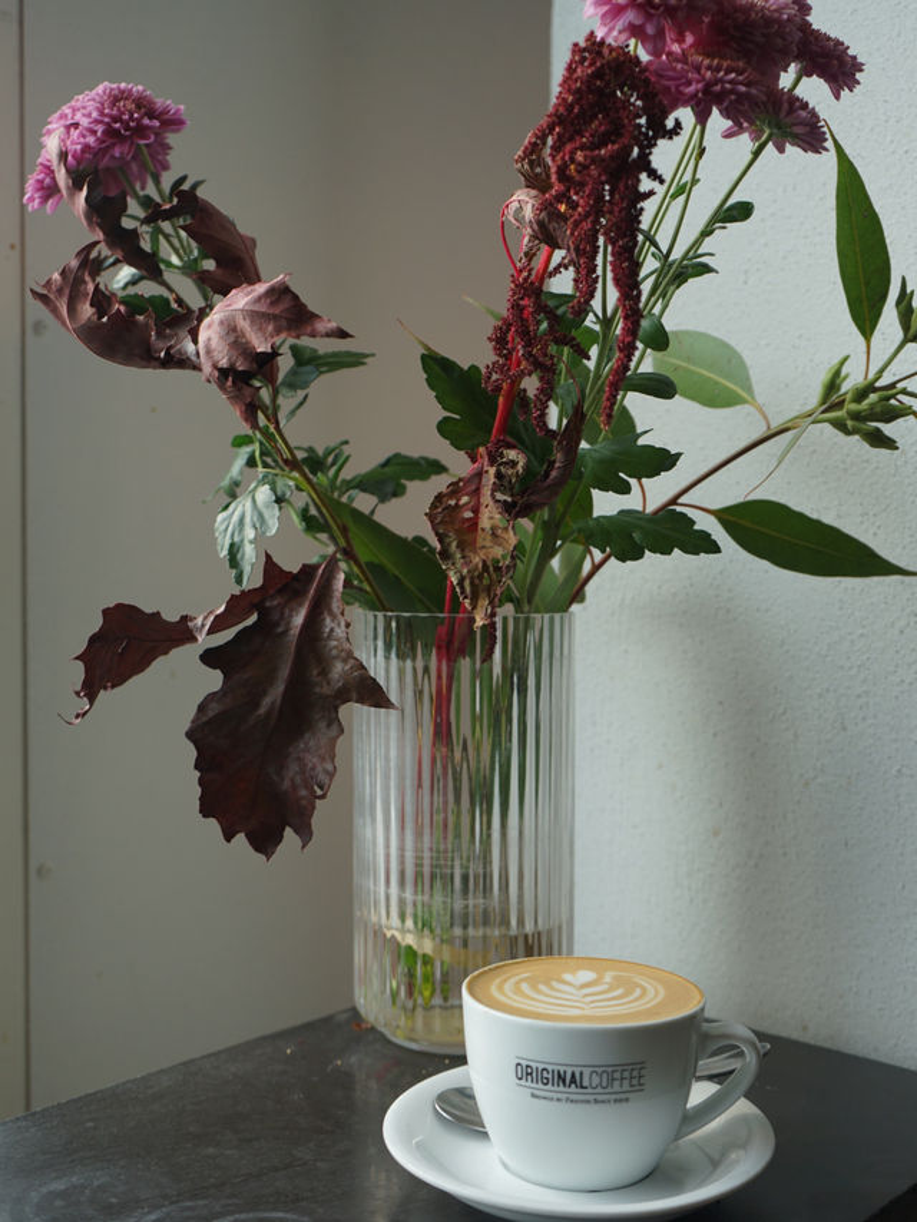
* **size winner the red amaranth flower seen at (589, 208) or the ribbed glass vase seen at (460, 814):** ribbed glass vase
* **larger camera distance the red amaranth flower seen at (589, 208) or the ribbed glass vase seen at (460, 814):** ribbed glass vase
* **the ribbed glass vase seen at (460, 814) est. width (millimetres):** 104
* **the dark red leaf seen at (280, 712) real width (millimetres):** 77
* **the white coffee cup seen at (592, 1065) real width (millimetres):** 90
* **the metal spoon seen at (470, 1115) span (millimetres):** 143
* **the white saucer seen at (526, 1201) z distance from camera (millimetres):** 737
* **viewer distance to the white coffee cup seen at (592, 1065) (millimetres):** 733
